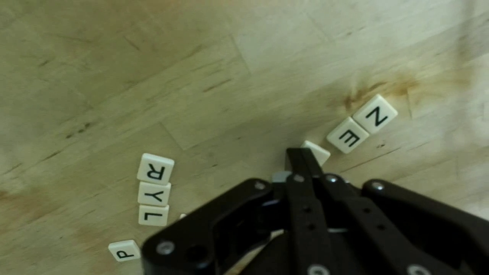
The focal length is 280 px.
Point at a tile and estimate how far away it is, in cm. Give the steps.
Pixel: (348, 135)
Edge pixels: (335, 146), (359, 125)
Size in pixels = √((359 − 335)² + (146 − 125)²) = 32 px
Real size ≈ 1.9 cm
Depth = focal length × real size ÷ size in pixels = 280 × 1.9 ÷ 32 = 16.6 cm
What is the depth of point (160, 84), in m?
0.142
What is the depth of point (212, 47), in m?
0.134
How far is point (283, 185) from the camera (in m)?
0.132
